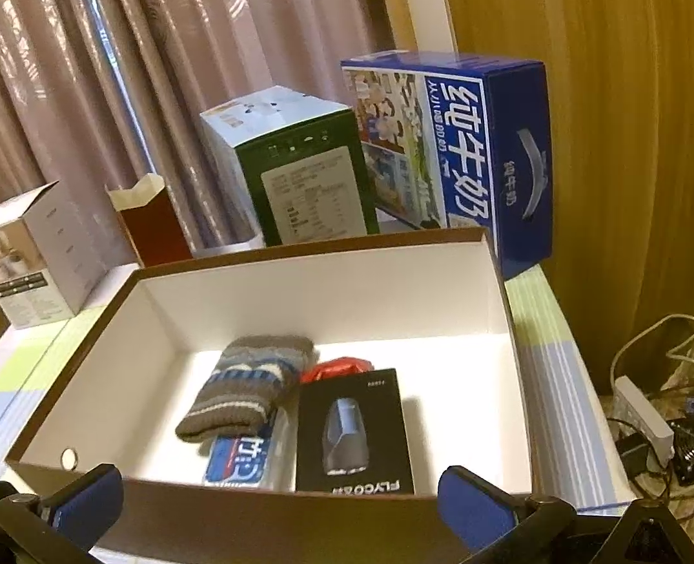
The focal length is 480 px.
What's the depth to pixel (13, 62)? About 119.9 centimetres.
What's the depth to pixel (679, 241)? About 67.8 centimetres.
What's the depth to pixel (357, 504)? About 21.0 centimetres.
